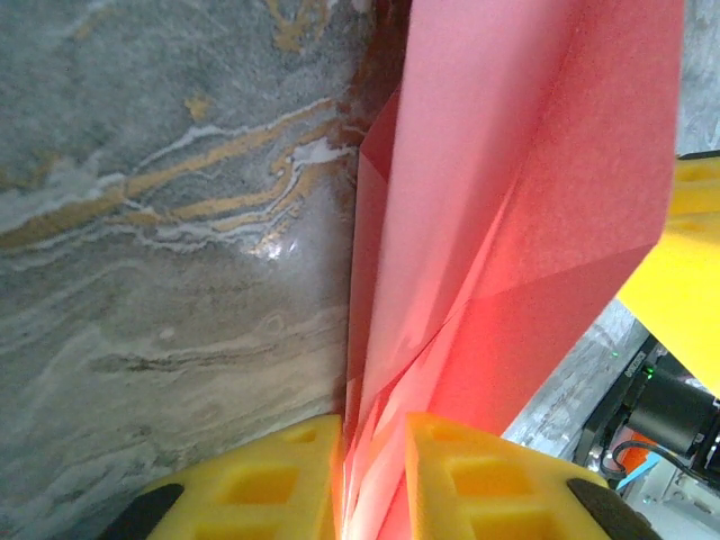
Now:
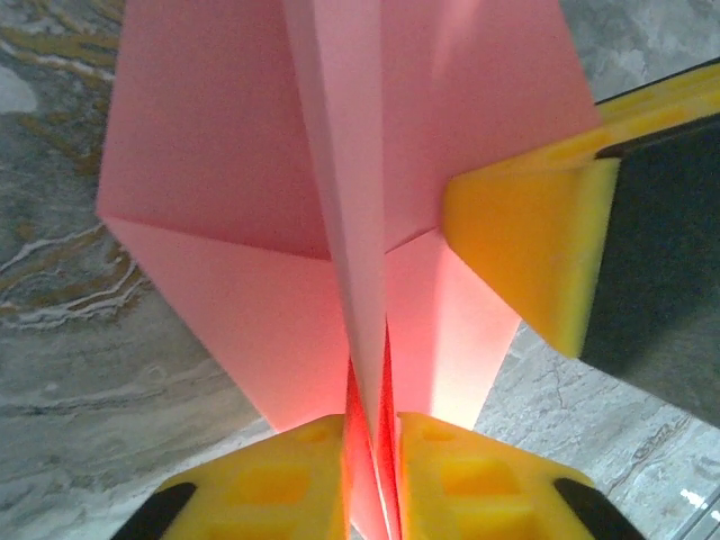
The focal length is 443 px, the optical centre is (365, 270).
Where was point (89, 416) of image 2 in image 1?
[196, 374]
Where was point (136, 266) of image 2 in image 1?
[294, 185]
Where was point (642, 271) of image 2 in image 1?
out of view
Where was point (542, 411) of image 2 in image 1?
hidden
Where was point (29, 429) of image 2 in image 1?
[128, 389]
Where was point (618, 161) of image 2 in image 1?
moved
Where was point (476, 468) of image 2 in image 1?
moved
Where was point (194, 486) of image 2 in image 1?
on the gripper
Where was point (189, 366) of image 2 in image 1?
[305, 317]
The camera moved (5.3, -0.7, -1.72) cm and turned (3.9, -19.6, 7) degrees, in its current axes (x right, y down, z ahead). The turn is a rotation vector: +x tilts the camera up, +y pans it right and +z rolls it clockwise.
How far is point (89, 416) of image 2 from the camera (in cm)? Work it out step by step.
Same point in image 1: (196, 374)
Lens distortion: small
Without the rotation = (196, 374) rotated by (-3.9, 19.6, -7) degrees = (368, 409)
Disparity in x = 368 − 89 = 279 px
Pixels from centre = 368 − 365 = 3 px
Depth = (focal length × move right − pixels from centre × move ahead) / disparity = (443 × 5.3 − 3 × (-1.72)) / 279 = (2347.9 − (-5.16)) / 279 = 2353.06 / 279 = 8.4 cm
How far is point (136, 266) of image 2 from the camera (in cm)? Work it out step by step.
Same point in image 1: (294, 185)
Lens distortion: small
Without the rotation = (294, 185) rotated by (-3.9, 19.6, -7) degrees = (439, 216)
Disparity in x = 439 − 136 = 303 px
Pixels from centre = 439 − 365 = 74 px
Depth = (focal length × move right − pixels from centre × move ahead) / disparity = (443 × 5.3 − 74 × (-1.72)) / 303 = (2347.9 − (-127.28)) / 303 = 2475.18 / 303 = 8.2 cm
